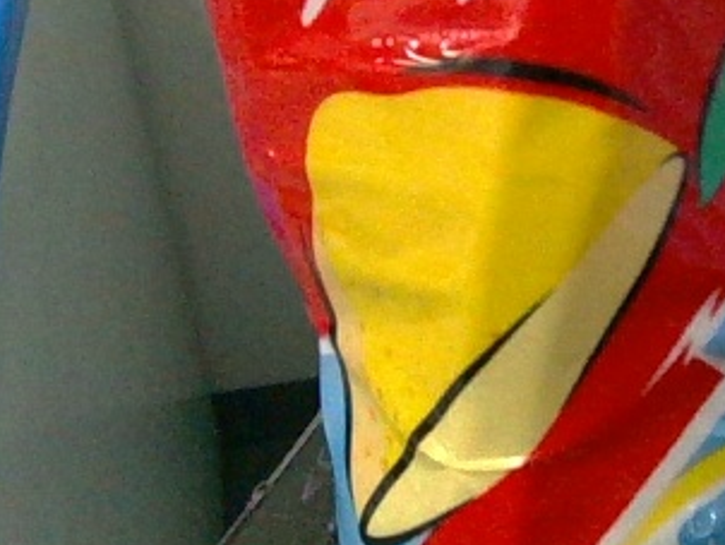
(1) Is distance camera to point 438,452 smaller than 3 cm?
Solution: no
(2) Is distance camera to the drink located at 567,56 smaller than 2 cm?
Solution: no
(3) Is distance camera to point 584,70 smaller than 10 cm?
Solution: yes
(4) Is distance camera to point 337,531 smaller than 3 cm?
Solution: no
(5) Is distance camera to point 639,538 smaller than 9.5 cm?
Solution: yes
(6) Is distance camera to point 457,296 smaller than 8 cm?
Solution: yes
